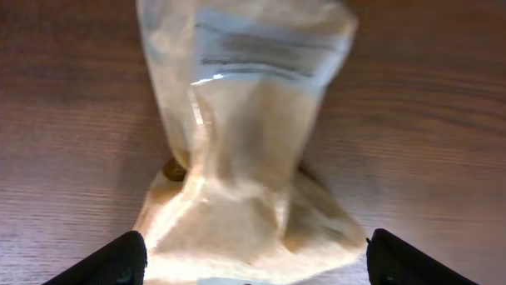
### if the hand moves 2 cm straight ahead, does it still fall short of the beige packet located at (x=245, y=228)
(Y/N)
Y

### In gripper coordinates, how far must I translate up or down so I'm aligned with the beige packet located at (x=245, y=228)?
2.1 cm down

